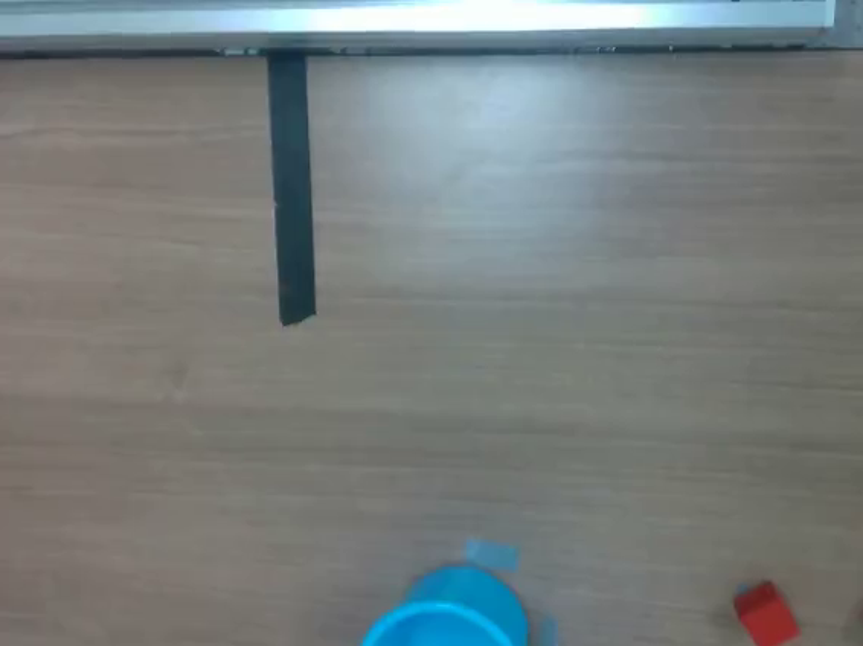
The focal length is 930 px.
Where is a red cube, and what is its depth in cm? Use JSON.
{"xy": [764, 613], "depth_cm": 53.6}
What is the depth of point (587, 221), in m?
0.54
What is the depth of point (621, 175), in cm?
52.7
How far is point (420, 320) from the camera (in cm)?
56.1
